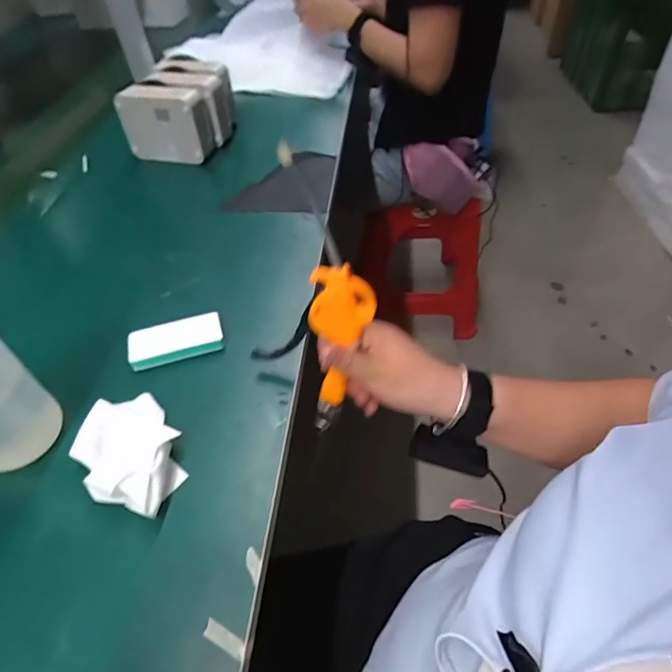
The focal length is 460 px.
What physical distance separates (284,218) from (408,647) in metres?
0.484

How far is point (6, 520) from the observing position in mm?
366

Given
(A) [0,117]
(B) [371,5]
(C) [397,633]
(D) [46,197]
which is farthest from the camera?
(A) [0,117]

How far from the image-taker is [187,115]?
0.660 m

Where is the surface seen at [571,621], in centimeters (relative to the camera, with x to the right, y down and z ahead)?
(11.7, 14.2, 23.1)

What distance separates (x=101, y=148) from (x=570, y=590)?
2.641 ft

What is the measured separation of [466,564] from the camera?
1.385 ft

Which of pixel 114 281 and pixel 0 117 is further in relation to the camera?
pixel 0 117

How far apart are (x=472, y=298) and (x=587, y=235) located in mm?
493

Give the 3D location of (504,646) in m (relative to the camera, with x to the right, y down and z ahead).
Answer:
(0.094, 0.172, 0.256)

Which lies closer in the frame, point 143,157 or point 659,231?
point 143,157

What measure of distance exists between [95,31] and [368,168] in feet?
2.738

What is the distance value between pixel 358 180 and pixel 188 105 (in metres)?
0.583

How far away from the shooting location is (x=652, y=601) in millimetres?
208

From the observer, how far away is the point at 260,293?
0.509 metres

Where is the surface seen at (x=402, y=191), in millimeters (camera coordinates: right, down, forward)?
(142, -308, 984)

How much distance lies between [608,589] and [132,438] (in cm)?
34.6

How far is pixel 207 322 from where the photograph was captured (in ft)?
1.562

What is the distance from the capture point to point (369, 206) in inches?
49.05

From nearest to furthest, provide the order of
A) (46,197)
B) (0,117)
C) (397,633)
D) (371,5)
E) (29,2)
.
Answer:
1. (397,633)
2. (46,197)
3. (371,5)
4. (0,117)
5. (29,2)

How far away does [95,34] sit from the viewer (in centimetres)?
123.8

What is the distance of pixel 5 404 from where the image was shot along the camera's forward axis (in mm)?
371

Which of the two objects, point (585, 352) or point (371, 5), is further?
point (585, 352)
